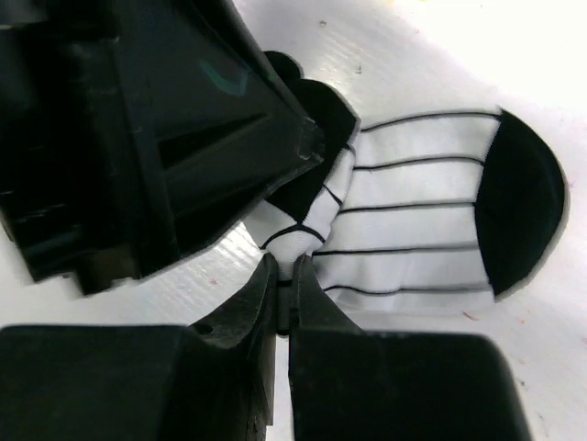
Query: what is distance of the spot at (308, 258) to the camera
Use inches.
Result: 5.4in
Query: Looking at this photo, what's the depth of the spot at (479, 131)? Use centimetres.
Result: 14.7cm
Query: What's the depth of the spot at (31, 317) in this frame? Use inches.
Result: 7.2in
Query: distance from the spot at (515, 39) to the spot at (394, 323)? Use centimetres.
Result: 13.0cm
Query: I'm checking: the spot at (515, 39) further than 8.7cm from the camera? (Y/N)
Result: Y
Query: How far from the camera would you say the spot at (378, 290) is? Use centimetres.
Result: 15.4cm
